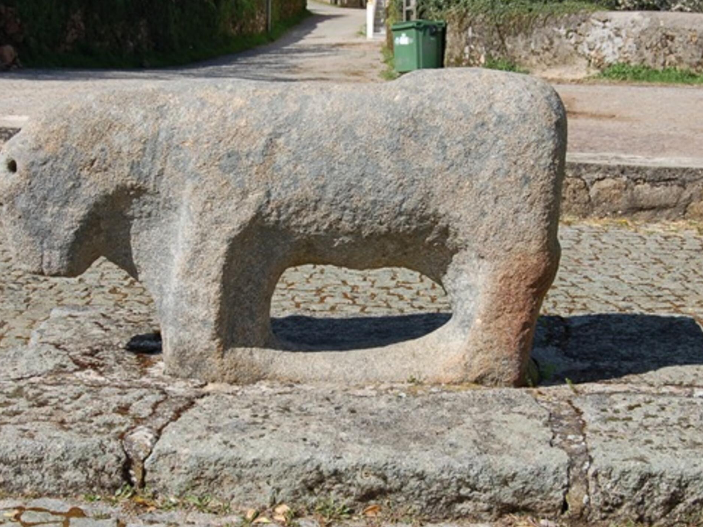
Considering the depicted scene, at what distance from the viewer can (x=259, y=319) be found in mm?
4536

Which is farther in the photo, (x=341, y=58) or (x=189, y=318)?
(x=341, y=58)

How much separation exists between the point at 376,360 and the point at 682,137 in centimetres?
703

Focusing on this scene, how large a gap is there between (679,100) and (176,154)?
10.3m

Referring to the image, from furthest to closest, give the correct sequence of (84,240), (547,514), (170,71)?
(170,71), (84,240), (547,514)

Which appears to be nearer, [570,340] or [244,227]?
[244,227]

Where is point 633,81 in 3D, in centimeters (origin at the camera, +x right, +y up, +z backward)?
(365, 236, -1535)

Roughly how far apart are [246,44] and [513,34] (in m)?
9.08

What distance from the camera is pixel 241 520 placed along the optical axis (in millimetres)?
3786

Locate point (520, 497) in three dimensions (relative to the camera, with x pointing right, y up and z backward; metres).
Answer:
(0.55, -0.76, -3.82)

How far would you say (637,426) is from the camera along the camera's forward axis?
4.10 meters

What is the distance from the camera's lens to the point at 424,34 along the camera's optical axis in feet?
54.0

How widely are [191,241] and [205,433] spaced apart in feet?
2.51

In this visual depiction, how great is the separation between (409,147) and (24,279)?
342cm

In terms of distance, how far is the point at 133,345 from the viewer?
493cm

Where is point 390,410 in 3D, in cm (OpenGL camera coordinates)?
(14, -52, -421)

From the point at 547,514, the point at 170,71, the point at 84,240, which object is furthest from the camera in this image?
the point at 170,71

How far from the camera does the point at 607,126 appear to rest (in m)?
11.5

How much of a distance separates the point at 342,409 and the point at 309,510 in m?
0.47

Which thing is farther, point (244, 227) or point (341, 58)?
point (341, 58)

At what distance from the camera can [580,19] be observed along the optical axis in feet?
52.0

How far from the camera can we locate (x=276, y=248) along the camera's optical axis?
4.45m

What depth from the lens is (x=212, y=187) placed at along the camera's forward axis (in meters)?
4.31
